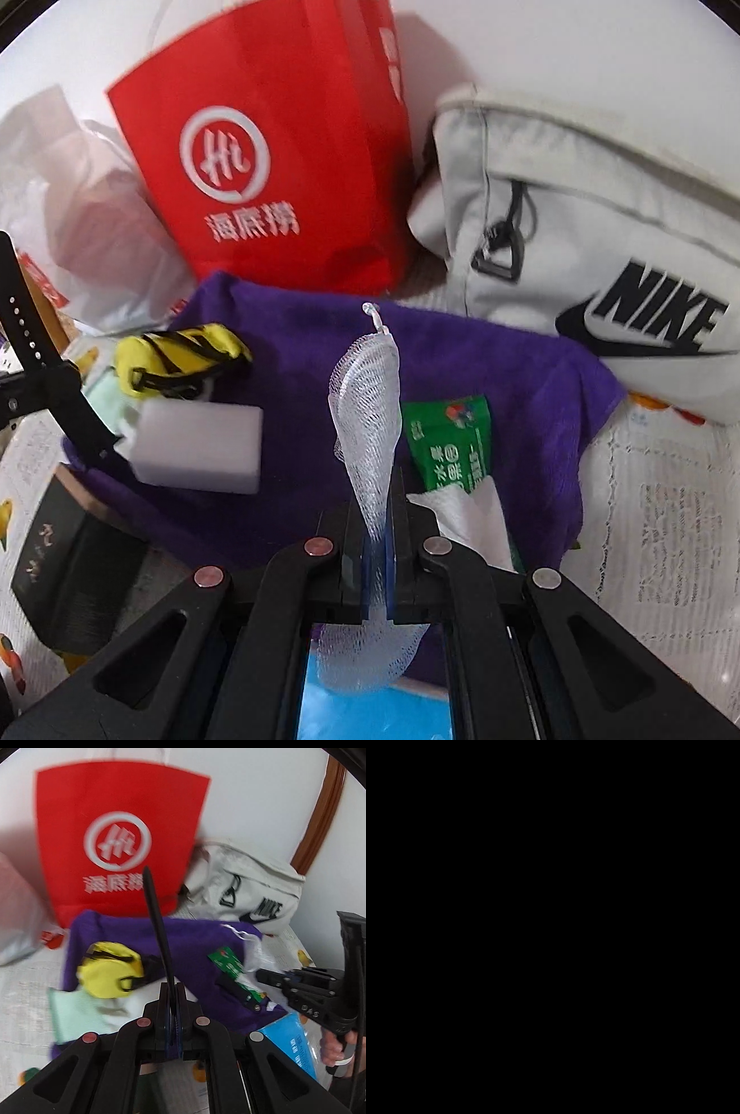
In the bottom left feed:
| the spot at <62, 903> depth value | 22.5 centimeters. |
| the spot at <295, 862> depth value | 51.3 centimeters. |
| the spot at <87, 1028> depth value | 13.3 centimeters. |
| the spot at <231, 828> depth value | 36.6 centimeters. |
| the spot at <254, 1018> depth value | 23.7 centimeters. |
| the spot at <78, 963> depth value | 20.5 centimeters. |
